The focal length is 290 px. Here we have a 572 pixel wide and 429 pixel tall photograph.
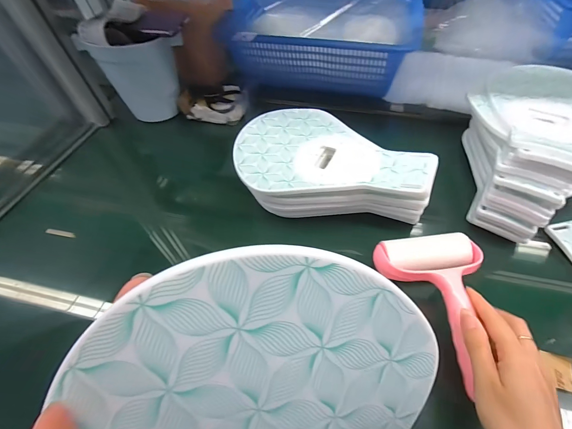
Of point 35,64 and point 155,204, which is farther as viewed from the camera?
point 155,204

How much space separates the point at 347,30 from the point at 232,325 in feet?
2.21

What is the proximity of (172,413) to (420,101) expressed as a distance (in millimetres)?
646

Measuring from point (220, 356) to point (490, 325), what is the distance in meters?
0.24

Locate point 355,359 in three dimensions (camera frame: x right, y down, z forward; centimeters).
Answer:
(3.2, 6.6, 12.9)

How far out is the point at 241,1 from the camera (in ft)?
2.21

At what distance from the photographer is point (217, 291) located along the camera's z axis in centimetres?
11.4

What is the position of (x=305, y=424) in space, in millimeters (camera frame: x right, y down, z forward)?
(9, 95, 127)

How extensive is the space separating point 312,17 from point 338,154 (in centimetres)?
45.0

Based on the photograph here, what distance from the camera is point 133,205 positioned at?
799mm

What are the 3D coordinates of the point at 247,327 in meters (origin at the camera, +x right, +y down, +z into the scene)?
(-0.015, 0.046, 0.117)

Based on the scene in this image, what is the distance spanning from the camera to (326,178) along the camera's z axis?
14.44 inches

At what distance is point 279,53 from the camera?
0.56m

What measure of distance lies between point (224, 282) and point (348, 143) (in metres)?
0.34

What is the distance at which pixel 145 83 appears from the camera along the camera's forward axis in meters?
0.52

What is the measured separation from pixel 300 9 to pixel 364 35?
0.637 feet

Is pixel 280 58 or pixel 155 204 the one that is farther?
pixel 155 204

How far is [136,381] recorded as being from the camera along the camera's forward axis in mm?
117

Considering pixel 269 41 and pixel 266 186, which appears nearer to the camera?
pixel 266 186

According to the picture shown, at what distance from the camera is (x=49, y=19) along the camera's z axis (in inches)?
18.96

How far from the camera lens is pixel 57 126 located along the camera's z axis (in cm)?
61.5

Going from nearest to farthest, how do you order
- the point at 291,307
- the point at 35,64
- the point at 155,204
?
the point at 291,307 < the point at 35,64 < the point at 155,204

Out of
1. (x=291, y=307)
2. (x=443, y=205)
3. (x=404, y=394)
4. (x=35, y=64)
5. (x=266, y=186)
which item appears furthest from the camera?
(x=35, y=64)
